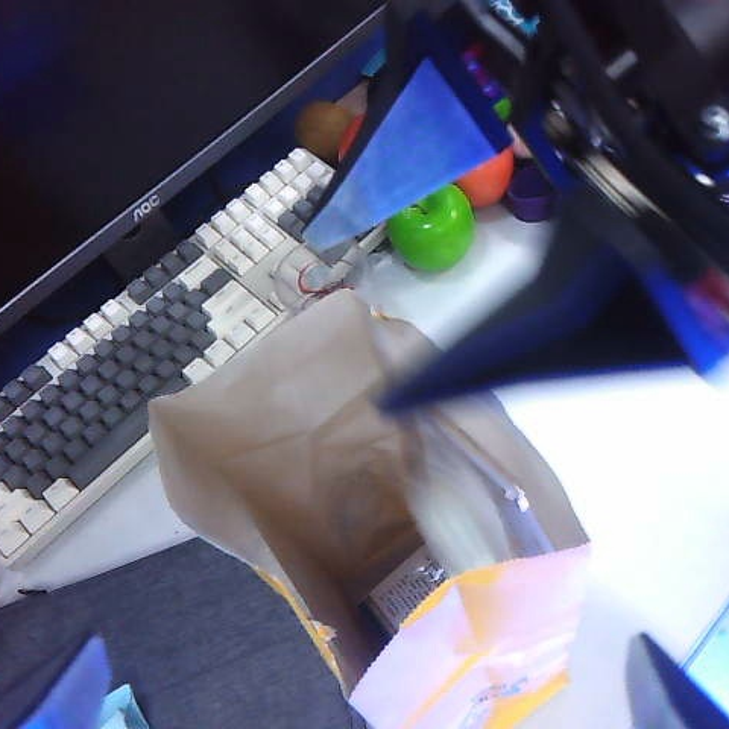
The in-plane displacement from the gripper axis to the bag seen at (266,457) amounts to 7.3 centimeters left and 12.6 centimeters down.
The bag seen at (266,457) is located 25.7 centimeters from the end effector's fingertips.
